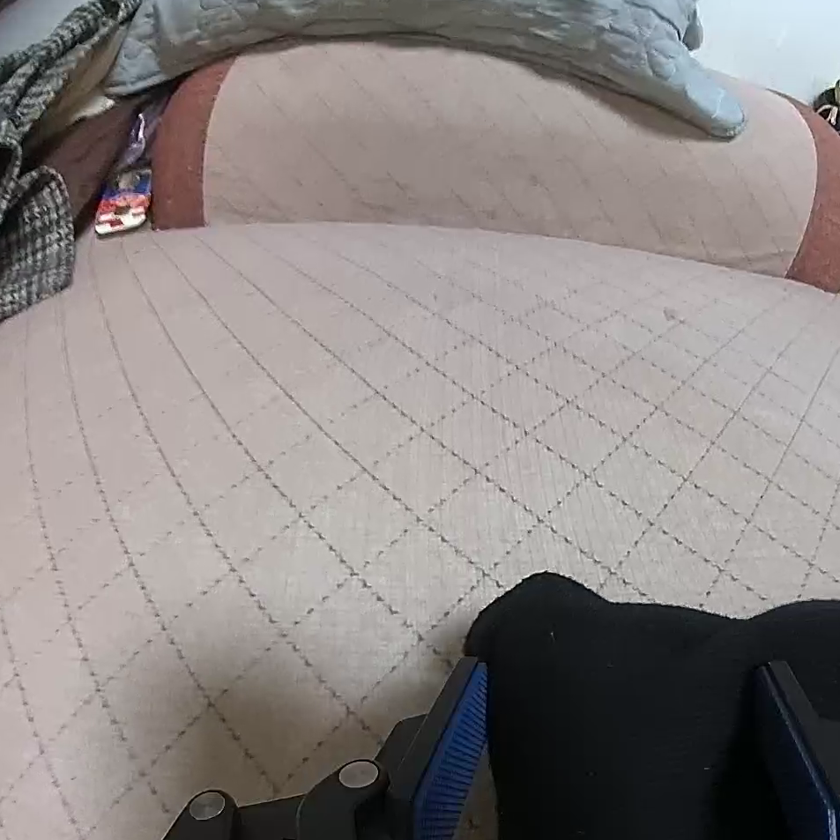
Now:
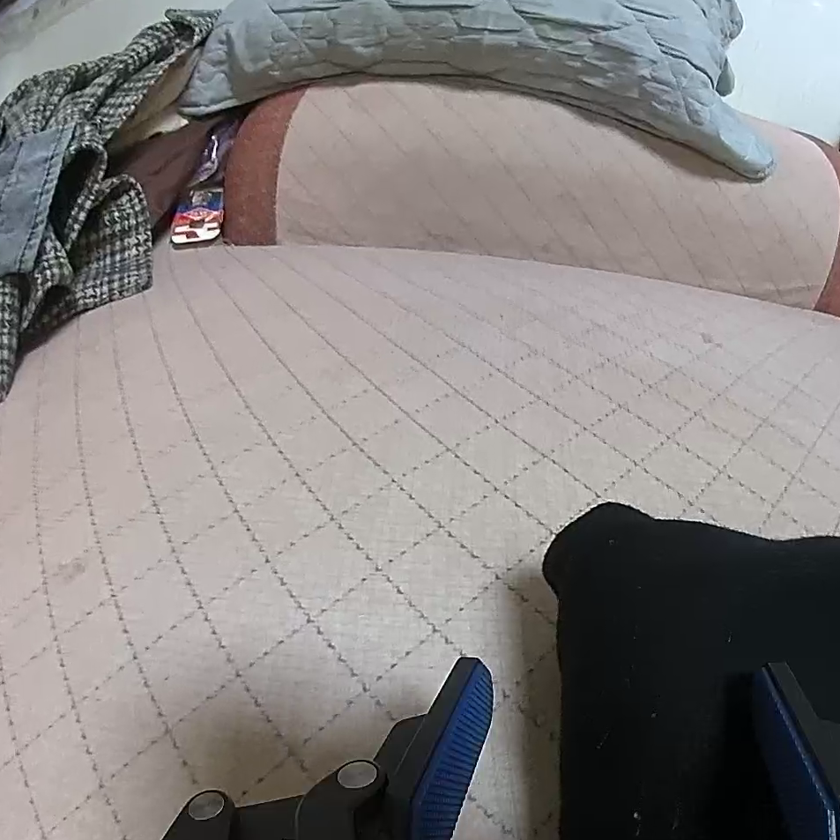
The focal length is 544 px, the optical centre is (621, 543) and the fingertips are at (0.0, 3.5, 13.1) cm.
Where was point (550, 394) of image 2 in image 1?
[486, 391]
